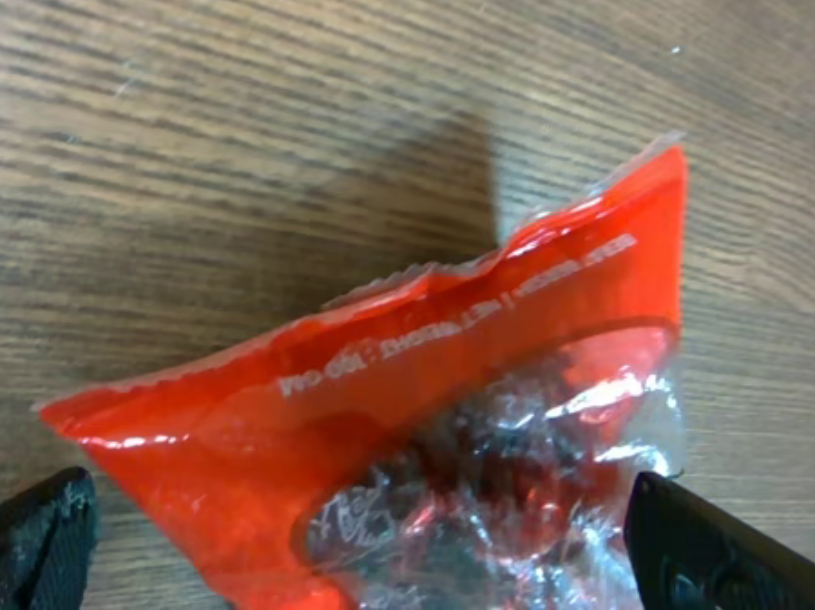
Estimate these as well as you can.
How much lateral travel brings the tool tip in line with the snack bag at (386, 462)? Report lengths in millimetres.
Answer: right 4 mm
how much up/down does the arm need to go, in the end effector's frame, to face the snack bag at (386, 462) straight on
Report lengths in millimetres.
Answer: up 9 mm
